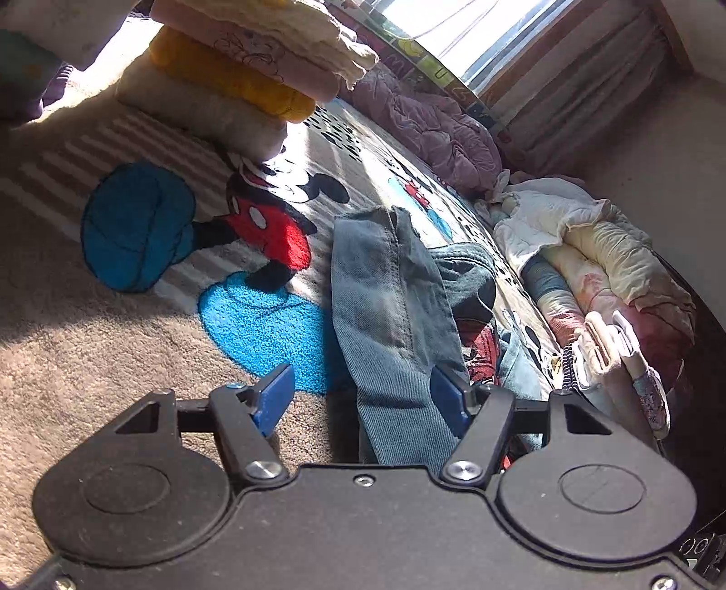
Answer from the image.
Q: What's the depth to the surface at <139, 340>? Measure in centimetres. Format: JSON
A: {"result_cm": 13.4}
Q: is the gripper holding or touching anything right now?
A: it doesn't seem to be holding anything, though its open jaws are right by some folded denim.
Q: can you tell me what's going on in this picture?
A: a black gripper with blue fingertips is reaching toward folded denim on a beige cartoon-print blanket, with stacks of folded fabric and rumpled bedding around it near a window.
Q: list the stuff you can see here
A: gripper, denim clothing, cartoon blanket, folded fabrics, rumpled bedding, window, curtain
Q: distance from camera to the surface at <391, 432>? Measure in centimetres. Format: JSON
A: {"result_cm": 16.3}
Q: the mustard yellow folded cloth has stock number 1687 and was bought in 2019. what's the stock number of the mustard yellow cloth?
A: its stock number is 1687.
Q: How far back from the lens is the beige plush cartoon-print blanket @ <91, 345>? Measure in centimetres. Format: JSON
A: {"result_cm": 11.3}
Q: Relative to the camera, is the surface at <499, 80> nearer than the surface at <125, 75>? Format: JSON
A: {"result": false}
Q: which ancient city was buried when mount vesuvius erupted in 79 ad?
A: pompeii (herculaneum was buried too)
